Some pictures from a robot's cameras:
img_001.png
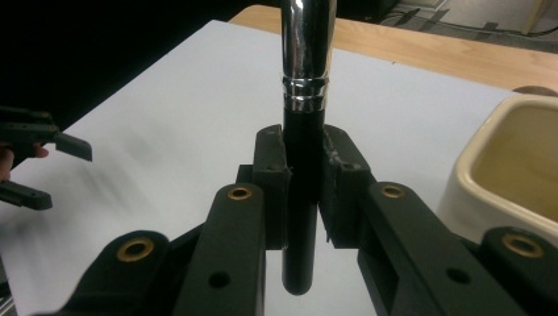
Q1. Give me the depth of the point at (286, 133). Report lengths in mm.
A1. 97 millimetres

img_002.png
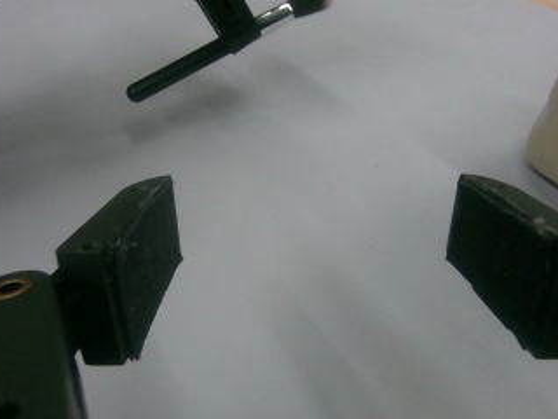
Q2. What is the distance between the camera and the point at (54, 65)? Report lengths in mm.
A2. 359 millimetres

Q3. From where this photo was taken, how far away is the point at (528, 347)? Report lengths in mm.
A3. 77 millimetres

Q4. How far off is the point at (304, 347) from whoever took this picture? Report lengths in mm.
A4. 169 millimetres

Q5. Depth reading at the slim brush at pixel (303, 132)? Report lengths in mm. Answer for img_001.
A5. 94 millimetres

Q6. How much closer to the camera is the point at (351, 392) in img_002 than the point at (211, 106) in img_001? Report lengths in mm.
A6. 266 millimetres

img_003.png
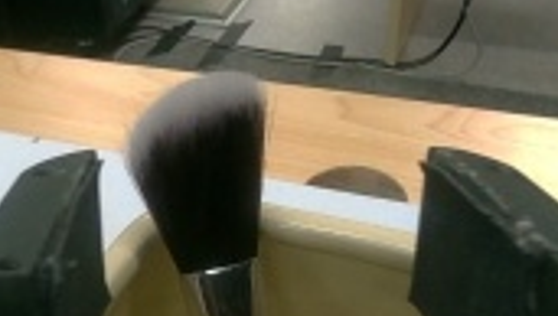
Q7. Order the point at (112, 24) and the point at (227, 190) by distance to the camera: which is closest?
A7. the point at (227, 190)

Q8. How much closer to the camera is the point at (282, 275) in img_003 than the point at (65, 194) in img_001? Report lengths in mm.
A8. 244 millimetres

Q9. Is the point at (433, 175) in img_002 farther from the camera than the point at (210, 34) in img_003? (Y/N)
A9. N

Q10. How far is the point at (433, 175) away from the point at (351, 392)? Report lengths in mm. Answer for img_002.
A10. 135 millimetres

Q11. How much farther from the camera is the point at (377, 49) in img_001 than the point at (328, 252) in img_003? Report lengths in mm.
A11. 287 millimetres

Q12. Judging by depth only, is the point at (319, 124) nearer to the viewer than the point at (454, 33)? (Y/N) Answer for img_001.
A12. Y

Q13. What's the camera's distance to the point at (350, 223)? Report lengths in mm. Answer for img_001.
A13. 85 millimetres

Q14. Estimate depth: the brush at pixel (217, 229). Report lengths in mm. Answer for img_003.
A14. 133 millimetres

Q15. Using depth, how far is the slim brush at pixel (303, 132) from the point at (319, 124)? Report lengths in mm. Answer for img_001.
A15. 6 millimetres

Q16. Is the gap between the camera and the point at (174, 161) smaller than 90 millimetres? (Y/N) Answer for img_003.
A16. N

